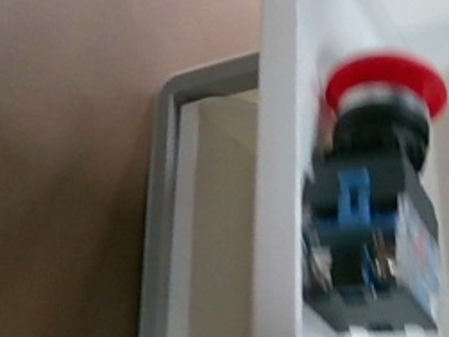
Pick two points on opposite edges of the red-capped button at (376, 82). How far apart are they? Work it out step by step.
Actual size ≈ 3.6 cm
Endpoints: (330, 80), (444, 87)
Size in the image = √((444 - 330)² + (87 - 80)²) = 114 px
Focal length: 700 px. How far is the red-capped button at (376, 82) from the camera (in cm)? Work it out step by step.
Distance = focal length · actual size / size in the image = 700 · 3.6 / 114 = 22.1 cm
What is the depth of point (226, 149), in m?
0.411
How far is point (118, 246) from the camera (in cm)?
35.2
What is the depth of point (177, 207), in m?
0.376
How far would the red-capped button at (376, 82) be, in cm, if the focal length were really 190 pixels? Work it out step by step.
Distance = focal length · actual size / size in the image = 190 · 3.6 / 114 = 6.0 cm
